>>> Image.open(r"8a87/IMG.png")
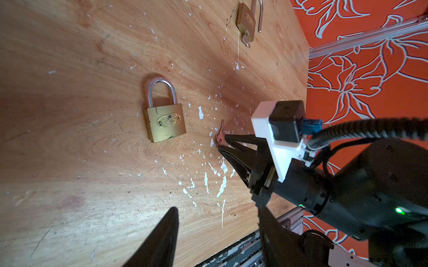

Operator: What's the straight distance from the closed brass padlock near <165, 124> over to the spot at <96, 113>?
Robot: ~6.8 centimeters
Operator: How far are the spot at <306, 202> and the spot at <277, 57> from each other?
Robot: ~41.6 centimeters
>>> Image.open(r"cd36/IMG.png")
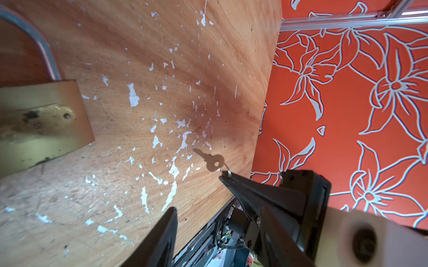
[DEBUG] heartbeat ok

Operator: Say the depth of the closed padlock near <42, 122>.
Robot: ~7.9 centimeters
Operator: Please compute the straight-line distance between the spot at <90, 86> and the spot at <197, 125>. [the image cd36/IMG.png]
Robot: ~14.7 centimeters
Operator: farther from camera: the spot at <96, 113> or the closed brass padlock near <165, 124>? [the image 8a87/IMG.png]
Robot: the closed brass padlock near <165, 124>
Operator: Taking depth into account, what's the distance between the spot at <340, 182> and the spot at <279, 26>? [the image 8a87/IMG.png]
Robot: ~47.5 centimeters
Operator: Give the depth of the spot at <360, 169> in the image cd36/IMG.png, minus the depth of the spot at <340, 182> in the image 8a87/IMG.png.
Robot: 43.5 centimeters
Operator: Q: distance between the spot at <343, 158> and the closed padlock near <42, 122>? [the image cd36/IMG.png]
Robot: ~83.0 centimeters
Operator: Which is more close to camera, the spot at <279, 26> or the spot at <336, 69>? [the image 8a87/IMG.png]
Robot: the spot at <279, 26>
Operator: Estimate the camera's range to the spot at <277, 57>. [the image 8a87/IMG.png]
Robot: ~47.3 centimeters
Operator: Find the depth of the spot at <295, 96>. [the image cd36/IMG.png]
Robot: ~71.4 centimeters
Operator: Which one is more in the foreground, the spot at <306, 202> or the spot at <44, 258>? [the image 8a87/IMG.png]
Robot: the spot at <44, 258>
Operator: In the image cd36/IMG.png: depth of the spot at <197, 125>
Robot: ~24.0 centimeters
